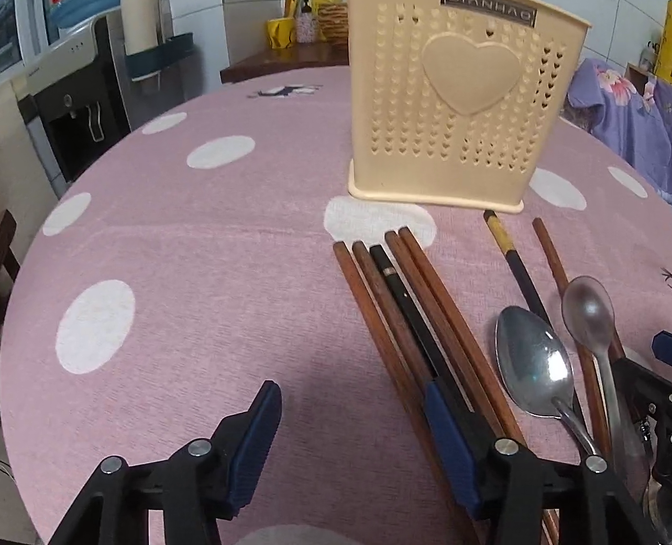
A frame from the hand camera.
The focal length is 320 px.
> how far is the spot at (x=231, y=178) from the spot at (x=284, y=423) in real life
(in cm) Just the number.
19.9
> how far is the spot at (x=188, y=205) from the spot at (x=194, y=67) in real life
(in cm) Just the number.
75.0
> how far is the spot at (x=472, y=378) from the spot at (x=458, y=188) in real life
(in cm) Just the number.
13.4
